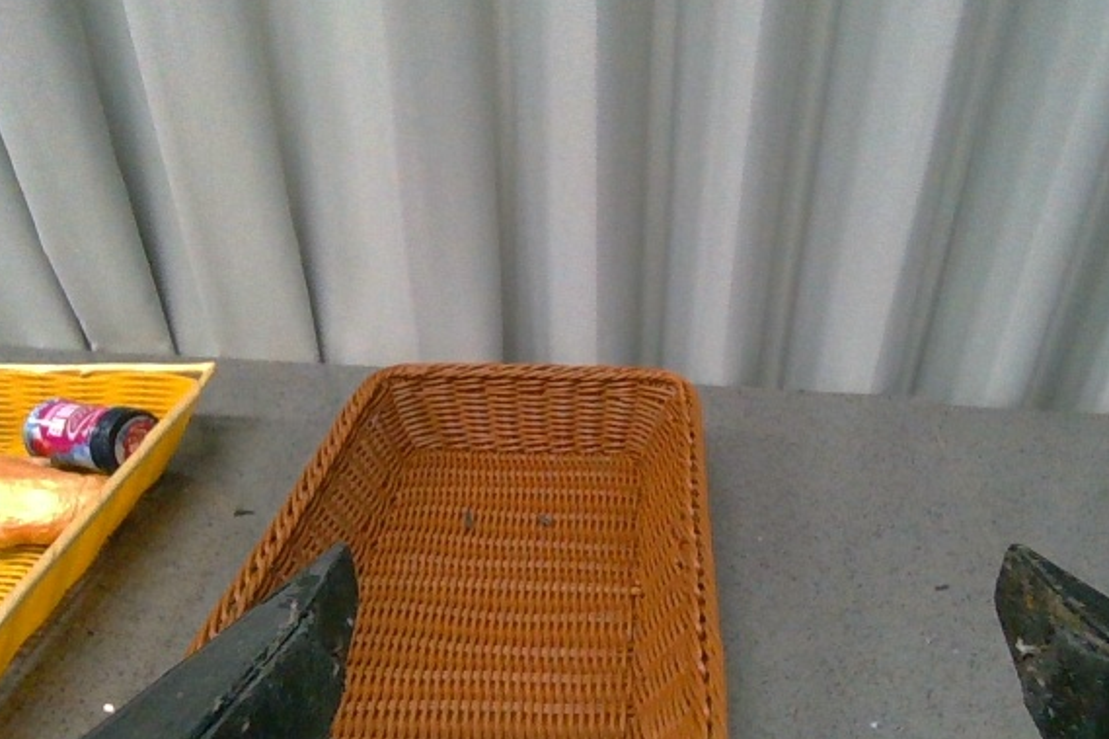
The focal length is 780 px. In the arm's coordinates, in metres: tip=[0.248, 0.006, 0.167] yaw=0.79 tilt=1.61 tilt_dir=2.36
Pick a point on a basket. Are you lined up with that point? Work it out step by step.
Basket: pixel (677, 691)
Spot straight below the gripper: below the image
Error right in the image ≈ 0.025 m
Error up in the image ≈ 0.177 m
Image right, in the arm's axes = (cos(yaw), sin(yaw)) = (cos(0.79), sin(0.79)) = (0.704, 0.710)
Image up, in the arm's axes = (-sin(yaw), cos(yaw)) = (-0.710, 0.704)
Move = error right × image right + error up × image up = 0.025 × (0.704, 0.710) + 0.177 × (-0.710, 0.704) = (-0.108, 0.142) m
New position = tip + move = (0.248, 0.006) + (-0.108, 0.142) = (0.140, 0.148) m
Length of the move = √((-0.108)² + 0.142²) = 0.178 m
Lined up (within 0.02 m)? 0.178 ≥ 0.02, so no
